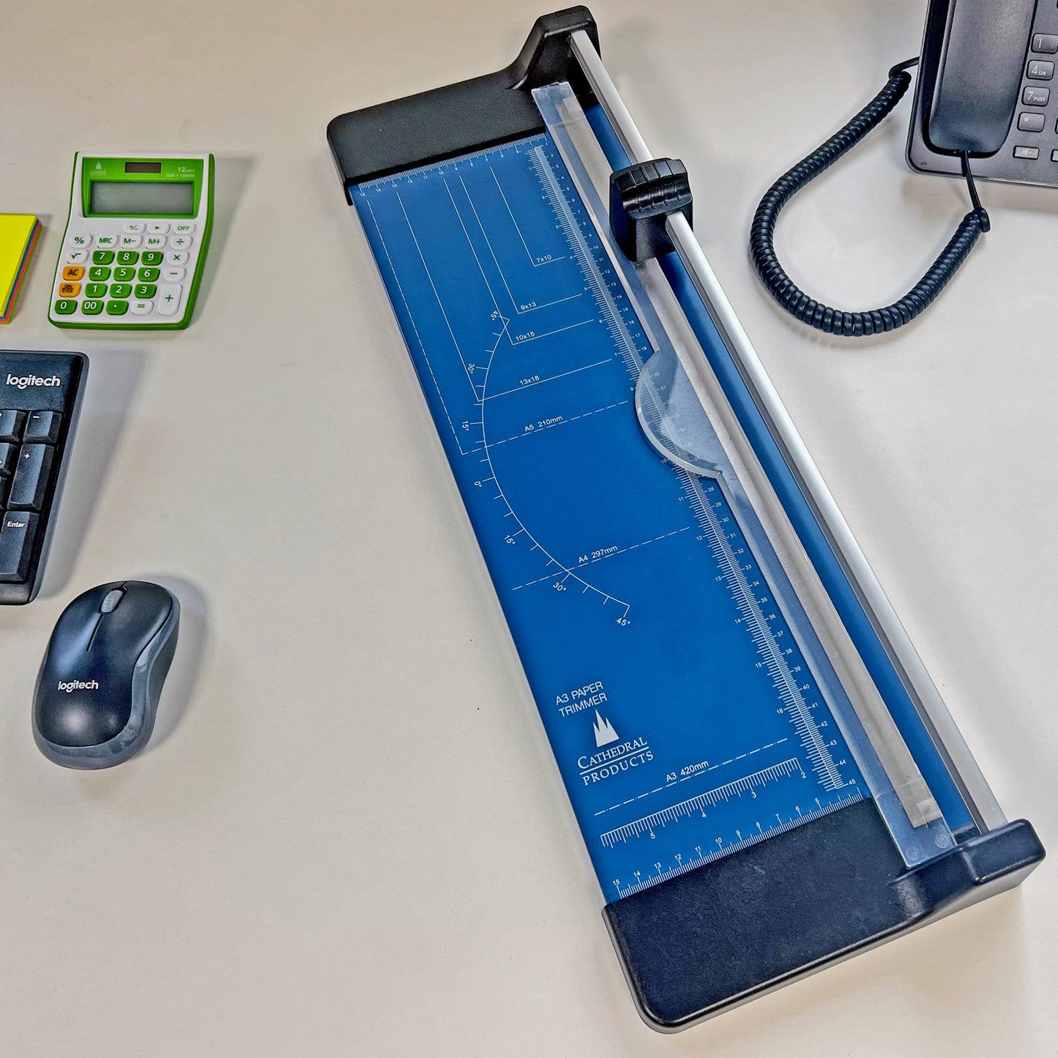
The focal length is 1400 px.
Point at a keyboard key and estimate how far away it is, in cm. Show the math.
Location: (31, 477)
Opposite edges: (21, 510), (40, 444)
Apparent span = sqrt((40 - 21)^2 + (510 - 444)^2) = 69 px
Real span ≈ 3.8 cm
Distance from the camera = focal length * real span / apparent span = 1400 * 3.8 / 69 = 77.1 cm
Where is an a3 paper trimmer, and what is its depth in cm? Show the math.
Location: (661, 548)
Opposite edges: (461, 89), (839, 955)
Apparent span = sqrt((839 - 461)^2 + (955 - 89)^2) = 945 px
Real span ≈ 51.3 cm
Distance from the camera = focal length * real span / apparent span = 1400 * 51.3 / 945 = 76.0 cm
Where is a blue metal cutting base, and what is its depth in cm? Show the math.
Location: (601, 525)
Opposite edges: (442, 165), (739, 848)
Apparent span = sqrt((739 - 442)^2 + (848 - 165)^2) = 745 px
Real span ≈ 41.0 cm
Distance from the camera = focal length * real span / apparent span = 1400 * 41.0 / 745 = 77.0 cm
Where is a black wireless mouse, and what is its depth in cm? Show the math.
Location: (105, 674)
Opposite edges: (66, 767), (145, 581)
Apparent span = sqrt((145 - 66)^2 + (767 - 581)^2) = 202 px
Real span ≈ 10.4 cm
Distance from the camera = focal length * real span / apparent span = 1400 * 10.4 / 202 = 72.1 cm
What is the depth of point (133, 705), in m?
0.715
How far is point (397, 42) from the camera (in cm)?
99.0
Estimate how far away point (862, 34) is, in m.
0.950
